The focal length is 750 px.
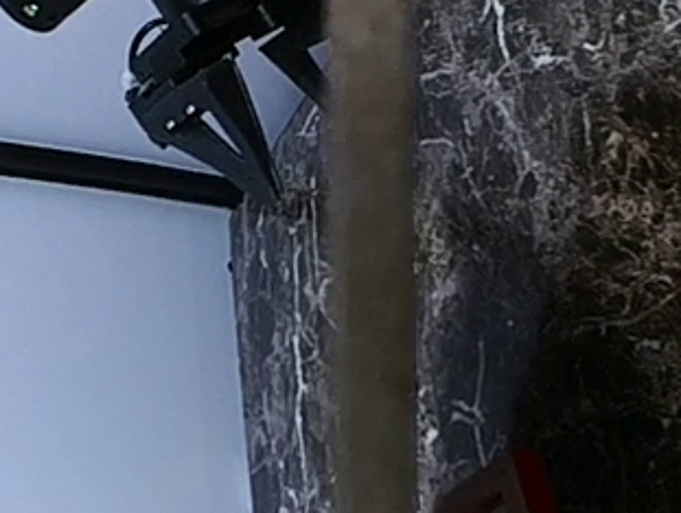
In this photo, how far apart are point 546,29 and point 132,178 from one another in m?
0.614

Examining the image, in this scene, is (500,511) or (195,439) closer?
(500,511)

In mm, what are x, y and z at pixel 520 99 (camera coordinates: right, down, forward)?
(106, -96, 438)

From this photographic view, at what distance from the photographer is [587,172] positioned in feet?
1.241

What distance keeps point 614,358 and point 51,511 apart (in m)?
0.563

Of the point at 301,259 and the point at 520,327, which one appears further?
the point at 301,259

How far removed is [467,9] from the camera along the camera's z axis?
0.505m

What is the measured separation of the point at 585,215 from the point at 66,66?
1.989 ft

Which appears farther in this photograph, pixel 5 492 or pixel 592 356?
pixel 5 492

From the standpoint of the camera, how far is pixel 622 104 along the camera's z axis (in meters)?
0.361

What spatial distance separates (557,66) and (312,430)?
1.208 feet

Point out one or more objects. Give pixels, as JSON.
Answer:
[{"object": "board", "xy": [368, 268]}]

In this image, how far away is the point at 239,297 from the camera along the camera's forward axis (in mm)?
838

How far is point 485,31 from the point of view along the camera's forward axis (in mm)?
481

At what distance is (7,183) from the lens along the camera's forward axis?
0.845m

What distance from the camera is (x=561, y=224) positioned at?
15.42 inches

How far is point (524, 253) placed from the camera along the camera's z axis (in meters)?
0.415

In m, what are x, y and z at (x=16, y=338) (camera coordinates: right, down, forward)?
(-0.346, 0.080, 0.748)
